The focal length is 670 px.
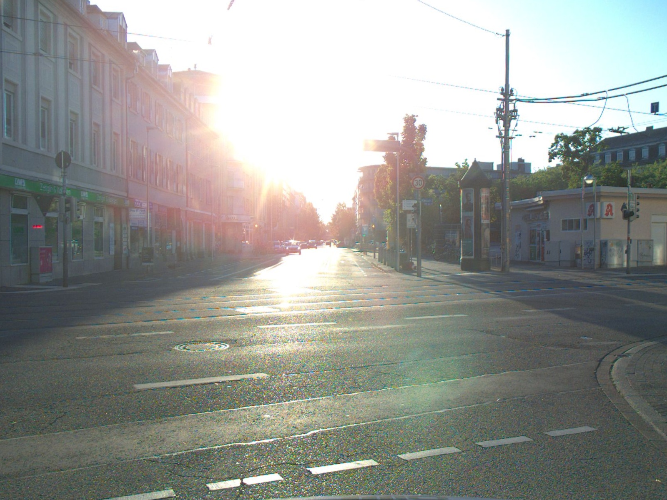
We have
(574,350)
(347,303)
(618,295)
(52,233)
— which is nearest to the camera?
(574,350)

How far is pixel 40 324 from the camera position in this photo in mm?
12511

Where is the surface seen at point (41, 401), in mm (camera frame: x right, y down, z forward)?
(-2787, 1376, 6561)

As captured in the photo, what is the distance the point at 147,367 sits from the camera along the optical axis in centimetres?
811

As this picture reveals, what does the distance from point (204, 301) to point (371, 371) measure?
9.80 meters

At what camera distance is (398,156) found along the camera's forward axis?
118 feet

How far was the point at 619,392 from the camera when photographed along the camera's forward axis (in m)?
6.84

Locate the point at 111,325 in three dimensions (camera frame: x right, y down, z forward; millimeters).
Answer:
(-3931, 1277, 12125)

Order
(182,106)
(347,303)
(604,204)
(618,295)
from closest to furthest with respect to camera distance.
(347,303), (618,295), (604,204), (182,106)

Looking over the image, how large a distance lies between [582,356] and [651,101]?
15.8 meters

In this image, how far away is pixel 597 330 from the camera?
1126 cm

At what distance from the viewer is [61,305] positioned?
54.1 ft

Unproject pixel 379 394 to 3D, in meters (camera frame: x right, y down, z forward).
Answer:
(0.48, 1.43, 7.01)

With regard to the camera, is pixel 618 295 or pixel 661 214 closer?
pixel 618 295

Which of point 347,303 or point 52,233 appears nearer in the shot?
point 347,303

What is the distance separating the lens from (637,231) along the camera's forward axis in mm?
35532

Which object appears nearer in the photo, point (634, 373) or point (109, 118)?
point (634, 373)

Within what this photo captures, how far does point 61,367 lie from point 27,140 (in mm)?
20320

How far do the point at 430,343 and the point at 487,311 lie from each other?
14.6 ft

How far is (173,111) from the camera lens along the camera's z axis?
49290 millimetres

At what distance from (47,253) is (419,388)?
2303cm

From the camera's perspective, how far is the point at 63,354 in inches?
354

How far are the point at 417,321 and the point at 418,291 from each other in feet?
22.3
